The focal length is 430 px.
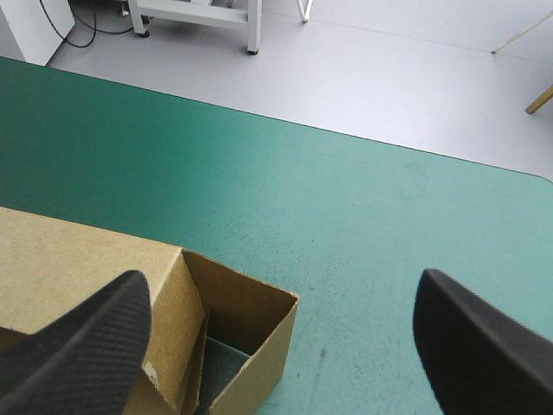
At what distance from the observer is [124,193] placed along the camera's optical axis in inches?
23.83

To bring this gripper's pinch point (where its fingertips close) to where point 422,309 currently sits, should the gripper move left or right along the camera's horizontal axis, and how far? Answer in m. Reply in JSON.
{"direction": "right", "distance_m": 0.038}

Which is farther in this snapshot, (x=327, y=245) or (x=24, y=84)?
(x=24, y=84)

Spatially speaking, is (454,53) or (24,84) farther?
(454,53)

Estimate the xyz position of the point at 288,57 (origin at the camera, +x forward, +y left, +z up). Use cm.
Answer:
(201.8, -5.9, 61.1)

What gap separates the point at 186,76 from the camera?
1.874m

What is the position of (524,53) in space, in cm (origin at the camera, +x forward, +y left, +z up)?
(220.8, -127.7, 68.6)

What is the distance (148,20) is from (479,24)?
5.746ft

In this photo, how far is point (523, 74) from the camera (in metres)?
2.086

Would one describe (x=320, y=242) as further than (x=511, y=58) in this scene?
No

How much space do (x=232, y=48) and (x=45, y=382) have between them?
2078 mm

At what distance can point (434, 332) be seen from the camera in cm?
10.9

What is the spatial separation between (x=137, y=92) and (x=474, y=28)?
2174 millimetres

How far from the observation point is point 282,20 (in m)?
2.215

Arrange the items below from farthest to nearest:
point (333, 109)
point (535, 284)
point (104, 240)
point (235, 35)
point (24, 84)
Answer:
point (235, 35) > point (333, 109) > point (24, 84) > point (535, 284) > point (104, 240)

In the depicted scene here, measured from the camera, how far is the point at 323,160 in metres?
0.675

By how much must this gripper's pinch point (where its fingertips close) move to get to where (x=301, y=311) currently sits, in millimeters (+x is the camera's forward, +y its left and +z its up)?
(397, -31, -119)

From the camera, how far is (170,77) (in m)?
1.863

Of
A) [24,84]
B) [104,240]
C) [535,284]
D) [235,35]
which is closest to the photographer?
[104,240]

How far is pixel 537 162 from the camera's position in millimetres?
1722

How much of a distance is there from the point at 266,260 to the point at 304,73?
153.8 centimetres

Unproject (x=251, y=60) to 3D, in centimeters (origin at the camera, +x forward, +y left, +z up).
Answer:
(198.5, 11.4, 58.9)

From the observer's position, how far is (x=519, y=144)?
1.773m

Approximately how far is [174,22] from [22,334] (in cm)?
207.1

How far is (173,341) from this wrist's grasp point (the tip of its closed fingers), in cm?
26.7

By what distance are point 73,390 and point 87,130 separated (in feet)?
2.156

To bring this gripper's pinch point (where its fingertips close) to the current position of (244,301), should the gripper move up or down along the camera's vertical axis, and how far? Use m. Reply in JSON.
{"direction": "down", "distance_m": 0.069}
